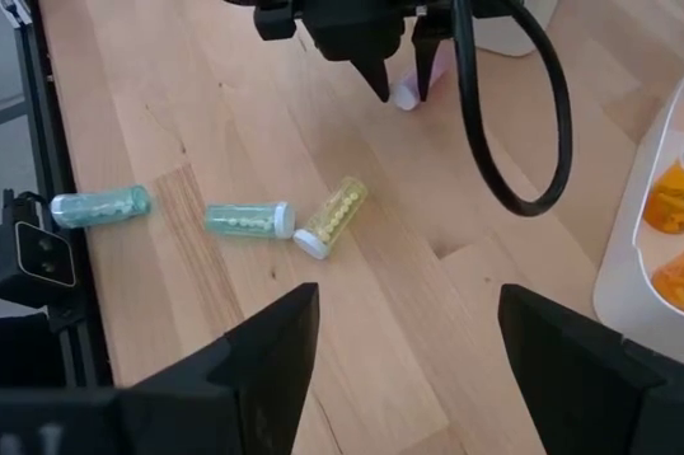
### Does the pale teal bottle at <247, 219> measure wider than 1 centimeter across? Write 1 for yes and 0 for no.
1

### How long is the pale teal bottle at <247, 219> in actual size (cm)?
approx. 6.6 centimeters

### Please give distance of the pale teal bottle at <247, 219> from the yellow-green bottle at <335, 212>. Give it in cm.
approx. 6.4 centimeters

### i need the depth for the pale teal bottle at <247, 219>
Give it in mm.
approx. 299 millimeters

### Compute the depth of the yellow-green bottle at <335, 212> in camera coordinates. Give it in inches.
approx. 12.0 inches

